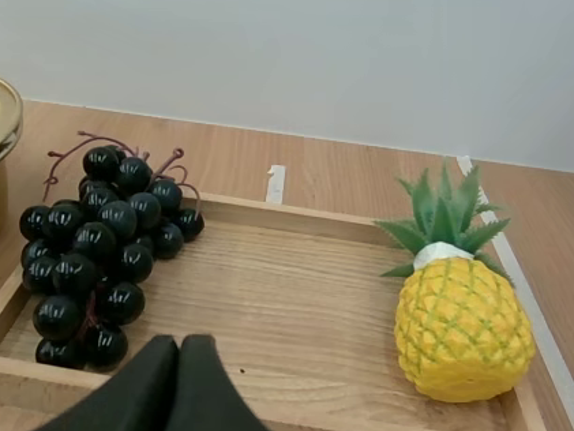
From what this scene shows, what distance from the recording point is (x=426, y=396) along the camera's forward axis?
26.2cm

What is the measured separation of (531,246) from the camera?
0.39m

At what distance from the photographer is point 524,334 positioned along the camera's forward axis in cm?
23.2

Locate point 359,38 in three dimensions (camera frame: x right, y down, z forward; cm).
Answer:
(5.8, -14.3, 43.5)

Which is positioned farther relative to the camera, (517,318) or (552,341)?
(552,341)

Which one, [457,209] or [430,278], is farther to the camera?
[457,209]

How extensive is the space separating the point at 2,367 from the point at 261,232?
6.89 inches

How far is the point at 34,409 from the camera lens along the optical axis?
23.0 centimetres

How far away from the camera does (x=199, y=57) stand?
44.8 cm

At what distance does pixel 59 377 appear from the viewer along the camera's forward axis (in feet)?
0.72

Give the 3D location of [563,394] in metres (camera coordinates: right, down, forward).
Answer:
(0.143, 0.093, 0.285)

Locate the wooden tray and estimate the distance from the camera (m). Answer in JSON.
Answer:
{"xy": [267, 308], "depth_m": 0.292}

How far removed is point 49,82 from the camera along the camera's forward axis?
1.528ft

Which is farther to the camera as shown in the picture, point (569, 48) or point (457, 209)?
point (569, 48)

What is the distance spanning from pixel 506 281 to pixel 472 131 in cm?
25.5

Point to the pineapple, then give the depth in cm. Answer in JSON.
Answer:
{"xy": [461, 329], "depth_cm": 22.8}

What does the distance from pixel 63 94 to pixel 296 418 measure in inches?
15.01

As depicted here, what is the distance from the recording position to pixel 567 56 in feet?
1.44

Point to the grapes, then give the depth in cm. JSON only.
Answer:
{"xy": [96, 253], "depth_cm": 24.5}

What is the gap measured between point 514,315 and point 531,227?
0.20m
